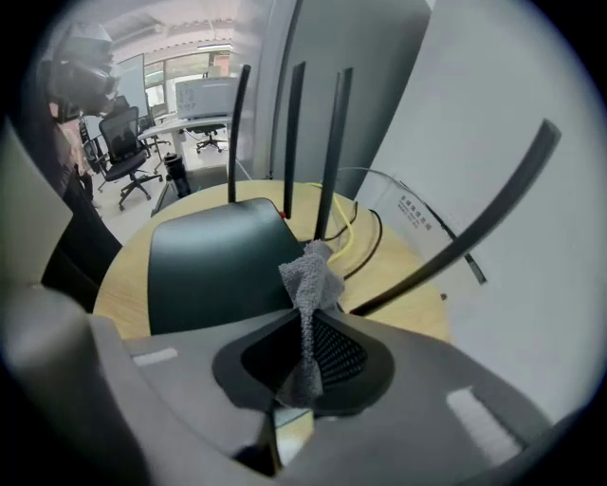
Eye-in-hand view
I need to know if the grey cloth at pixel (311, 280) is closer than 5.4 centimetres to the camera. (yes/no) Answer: No
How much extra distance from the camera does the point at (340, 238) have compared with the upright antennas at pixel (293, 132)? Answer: Relative to the upright antennas at pixel (293, 132), the point at (340, 238) is further back by 10.9 centimetres.
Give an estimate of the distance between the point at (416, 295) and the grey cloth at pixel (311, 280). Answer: The straight-line distance between the point at (416, 295) and the grey cloth at pixel (311, 280) is 22.4 centimetres.
